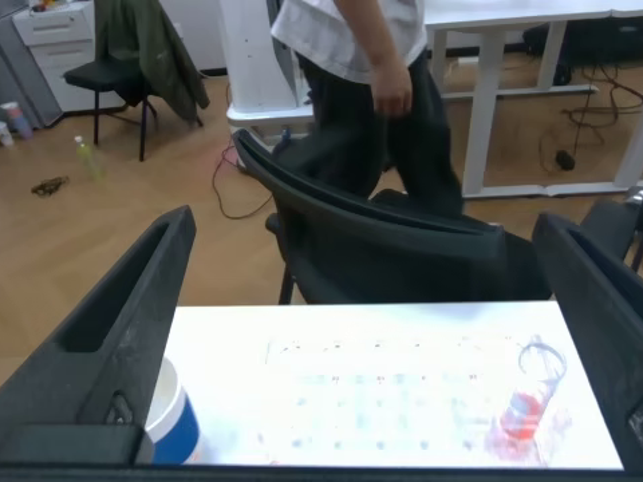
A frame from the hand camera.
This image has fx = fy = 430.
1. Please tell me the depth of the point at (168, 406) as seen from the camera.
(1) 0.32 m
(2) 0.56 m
1
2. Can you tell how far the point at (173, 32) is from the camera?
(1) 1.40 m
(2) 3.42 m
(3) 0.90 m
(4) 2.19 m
4
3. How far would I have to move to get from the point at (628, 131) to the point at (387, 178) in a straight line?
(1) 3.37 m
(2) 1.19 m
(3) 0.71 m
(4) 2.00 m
2
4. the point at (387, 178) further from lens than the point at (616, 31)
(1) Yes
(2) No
2
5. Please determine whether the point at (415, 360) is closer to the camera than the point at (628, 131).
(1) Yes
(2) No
1
